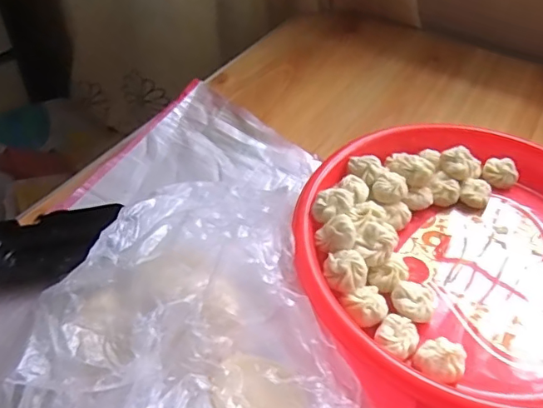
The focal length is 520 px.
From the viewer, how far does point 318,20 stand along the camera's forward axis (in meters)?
0.77

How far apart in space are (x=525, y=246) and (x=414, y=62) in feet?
1.10

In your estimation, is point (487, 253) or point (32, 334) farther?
point (487, 253)

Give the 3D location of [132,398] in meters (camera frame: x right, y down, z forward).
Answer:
(-0.076, 0.107, 0.289)

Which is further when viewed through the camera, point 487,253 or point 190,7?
point 190,7

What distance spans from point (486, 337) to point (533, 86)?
1.331 ft

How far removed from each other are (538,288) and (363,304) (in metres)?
0.16

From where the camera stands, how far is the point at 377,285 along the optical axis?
0.40m

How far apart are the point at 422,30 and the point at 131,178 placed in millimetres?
492

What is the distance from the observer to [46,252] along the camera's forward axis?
0.43m

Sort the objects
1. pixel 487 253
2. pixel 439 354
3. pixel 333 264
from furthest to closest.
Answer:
pixel 487 253 > pixel 333 264 > pixel 439 354

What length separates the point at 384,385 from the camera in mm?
351

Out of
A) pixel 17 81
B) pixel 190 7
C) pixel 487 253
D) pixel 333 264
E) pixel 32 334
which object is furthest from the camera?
pixel 17 81

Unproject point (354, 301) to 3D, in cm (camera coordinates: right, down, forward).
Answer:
(6.1, 7.1, 37.4)

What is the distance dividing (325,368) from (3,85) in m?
1.03

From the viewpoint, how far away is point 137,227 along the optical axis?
355 mm

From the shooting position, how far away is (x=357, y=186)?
17.66 inches

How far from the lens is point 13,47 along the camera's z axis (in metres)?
1.09

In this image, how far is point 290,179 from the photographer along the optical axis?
1.651ft

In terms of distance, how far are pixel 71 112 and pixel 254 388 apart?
0.99 metres

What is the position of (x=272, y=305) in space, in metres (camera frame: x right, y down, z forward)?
(0.001, 0.064, 0.329)

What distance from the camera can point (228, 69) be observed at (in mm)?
640

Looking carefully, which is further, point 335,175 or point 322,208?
point 335,175
